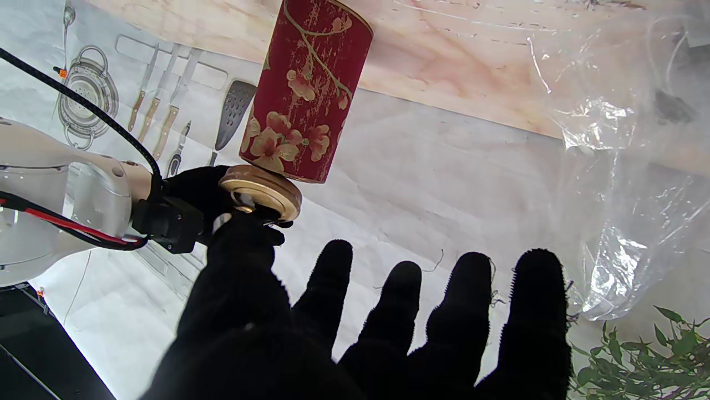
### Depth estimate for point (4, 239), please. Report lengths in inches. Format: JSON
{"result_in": 7.4}

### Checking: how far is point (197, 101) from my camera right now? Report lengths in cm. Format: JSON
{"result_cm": 71.6}

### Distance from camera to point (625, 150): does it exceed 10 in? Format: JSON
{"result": false}

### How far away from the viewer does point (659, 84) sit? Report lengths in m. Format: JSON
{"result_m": 0.153}

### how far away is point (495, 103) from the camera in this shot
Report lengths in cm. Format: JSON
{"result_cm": 40.1}

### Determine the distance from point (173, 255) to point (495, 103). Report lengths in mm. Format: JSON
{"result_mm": 730}

